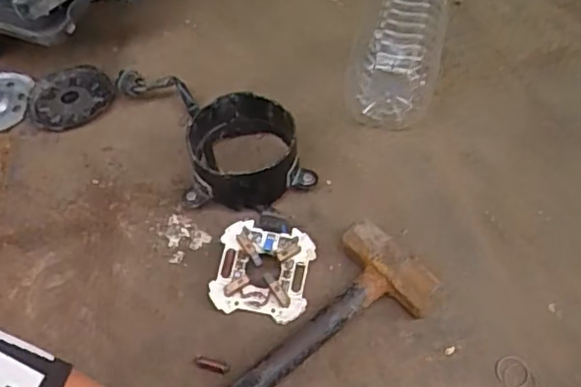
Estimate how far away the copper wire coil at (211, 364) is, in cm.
51.6
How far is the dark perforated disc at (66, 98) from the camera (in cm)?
73.4
